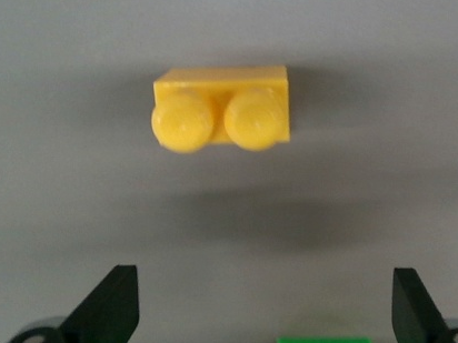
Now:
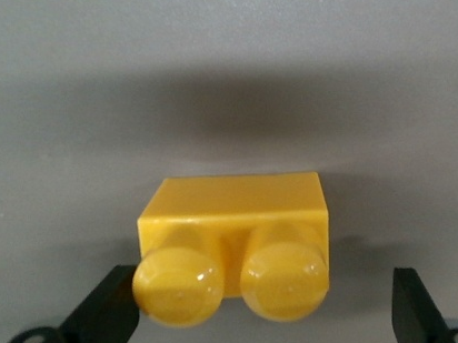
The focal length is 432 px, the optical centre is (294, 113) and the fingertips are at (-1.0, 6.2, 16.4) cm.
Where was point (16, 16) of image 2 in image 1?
out of view
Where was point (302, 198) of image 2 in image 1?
[270, 73]
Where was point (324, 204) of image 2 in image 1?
[285, 78]
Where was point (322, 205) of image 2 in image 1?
[284, 77]
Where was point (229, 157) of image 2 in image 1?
[220, 52]
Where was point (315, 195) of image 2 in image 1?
[280, 73]
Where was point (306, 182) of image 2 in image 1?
[275, 68]
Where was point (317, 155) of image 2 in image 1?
[286, 53]
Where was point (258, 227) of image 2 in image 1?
[238, 90]
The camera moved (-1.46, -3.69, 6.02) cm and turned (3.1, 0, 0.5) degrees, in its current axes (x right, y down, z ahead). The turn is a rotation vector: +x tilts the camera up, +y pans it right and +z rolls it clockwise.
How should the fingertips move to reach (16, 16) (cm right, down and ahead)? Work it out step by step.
Match in image 1: out of view, so can't triangulate
Depth ≈ 15.4 cm
Right of the camera = (x - centre x) · depth / focal length = (16 - 294) · 15.4 / 432 = -9.9 cm
Down from the camera = (y - centre y) · depth / focal length = (16 - 113) · 15.4 / 432 = -3.5 cm
From the fingertips = (right, down, depth) - fingertips = (-9.9, -3.5, 15.4) - (-1.0, 6.2, 16.4) = (-8.9, -9.7, -1.0) cm
If I closed now, would that point be between the fingertips? no
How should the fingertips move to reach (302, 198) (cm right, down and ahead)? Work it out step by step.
Match in image 1: (270, 73)
Lens distortion: small
With the camera's turn undone = (270, 73) rotated by (-3.1, 0, -0.5) degrees = (270, 97)
Shift in y = 97 - 198 = -101 px
Pixels from centre = 97 - 113 = -16 px
Depth = (focal length · move down - pixels from centre · move ahead) / shift = (432 · (-3.69) - (-16) · 6.02) / (-101) = (-1594.08 - (-96.32)) / (-101) = -1497.76 / (-101) = 14.8 cm
Right of the camera = (x - centre x) · depth / focal length = (302 - 294) · 14.8 / 432 = 0.3 cm
Down from the camera = (y - centre y) · depth / focal length = (198 - 113) · 14.8 / 432 = 2.9 cm
From the fingertips = (right, down, depth) - fingertips = (0.3, 2.9, 14.8) - (-1.0, 6.2, 16.4) = (1.3, -3.3, -1.6) cm
If I closed now, would that point be between the fingertips? no
